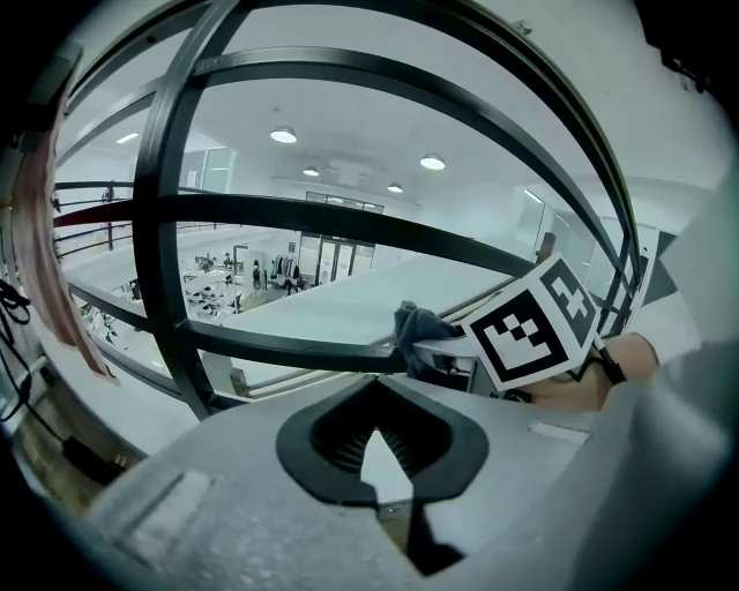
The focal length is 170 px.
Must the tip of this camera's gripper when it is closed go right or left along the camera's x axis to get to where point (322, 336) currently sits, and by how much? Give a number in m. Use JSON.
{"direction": "left", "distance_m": 0.592}

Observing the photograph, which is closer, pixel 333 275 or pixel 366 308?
pixel 366 308

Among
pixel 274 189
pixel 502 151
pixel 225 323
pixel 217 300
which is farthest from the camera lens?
pixel 274 189

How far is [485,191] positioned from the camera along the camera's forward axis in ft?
10.539

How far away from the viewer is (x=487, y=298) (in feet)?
6.619

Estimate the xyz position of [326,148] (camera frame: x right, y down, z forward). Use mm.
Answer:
(-1542, -4677, 4633)

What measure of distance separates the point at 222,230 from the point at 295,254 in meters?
3.947

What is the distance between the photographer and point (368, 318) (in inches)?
75.95

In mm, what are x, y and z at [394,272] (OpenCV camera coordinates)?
(213, -199, 1791)

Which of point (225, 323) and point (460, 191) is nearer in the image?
point (225, 323)

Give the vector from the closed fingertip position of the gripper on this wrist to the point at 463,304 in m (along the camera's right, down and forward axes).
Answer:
(1.094, 0.094, 1.898)

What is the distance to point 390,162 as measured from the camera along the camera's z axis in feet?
16.088

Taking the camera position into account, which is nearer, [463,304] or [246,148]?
[463,304]

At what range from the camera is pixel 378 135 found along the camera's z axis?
370.8 centimetres

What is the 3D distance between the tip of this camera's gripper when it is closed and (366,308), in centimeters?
178.4

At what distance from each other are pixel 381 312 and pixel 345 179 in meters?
5.009

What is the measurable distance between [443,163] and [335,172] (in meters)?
4.272

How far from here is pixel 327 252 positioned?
7.694m

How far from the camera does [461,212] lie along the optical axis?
4.157m

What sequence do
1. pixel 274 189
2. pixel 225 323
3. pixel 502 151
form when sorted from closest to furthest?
pixel 225 323 < pixel 502 151 < pixel 274 189

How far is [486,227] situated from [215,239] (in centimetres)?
589.8

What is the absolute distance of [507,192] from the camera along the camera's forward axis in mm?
2661

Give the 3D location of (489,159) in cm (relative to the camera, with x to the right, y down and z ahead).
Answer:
(243.6, -280.7, 277.3)

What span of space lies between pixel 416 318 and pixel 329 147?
21.406 ft

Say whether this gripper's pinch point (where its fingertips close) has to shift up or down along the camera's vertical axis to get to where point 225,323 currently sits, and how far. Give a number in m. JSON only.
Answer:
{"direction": "down", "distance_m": 0.322}

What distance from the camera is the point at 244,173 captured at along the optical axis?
12.405 ft

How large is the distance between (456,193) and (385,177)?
112.16 inches
